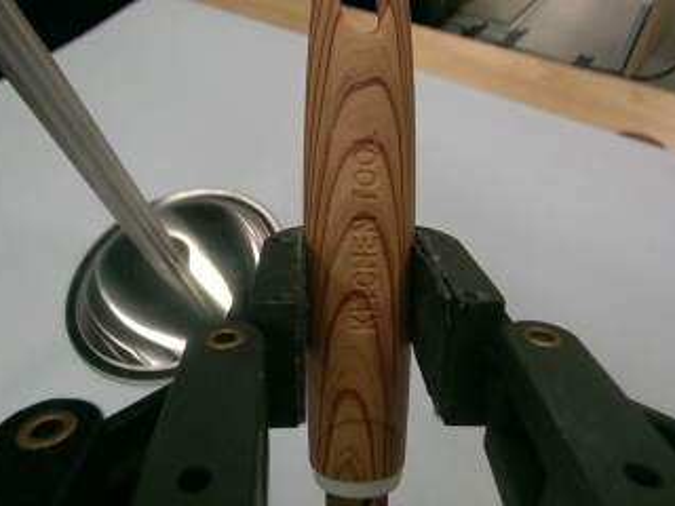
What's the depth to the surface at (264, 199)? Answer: The surface at (264, 199) lies at roughly 0.329m from the camera.
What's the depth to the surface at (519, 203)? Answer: The surface at (519, 203) lies at roughly 0.294m from the camera.
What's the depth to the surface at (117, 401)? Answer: The surface at (117, 401) lies at roughly 0.253m from the camera.
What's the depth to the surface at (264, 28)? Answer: The surface at (264, 28) lies at roughly 0.477m from the camera.
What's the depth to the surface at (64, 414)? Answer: The surface at (64, 414) lies at roughly 0.059m from the camera.
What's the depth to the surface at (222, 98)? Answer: The surface at (222, 98) lies at roughly 0.416m from the camera.
